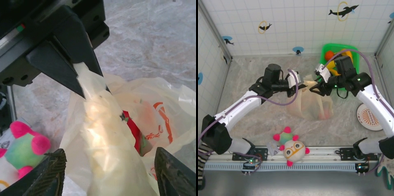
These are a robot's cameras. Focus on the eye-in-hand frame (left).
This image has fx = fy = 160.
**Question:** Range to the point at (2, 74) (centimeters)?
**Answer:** 11.1 cm

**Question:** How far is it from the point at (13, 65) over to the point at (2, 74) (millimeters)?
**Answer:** 9 mm

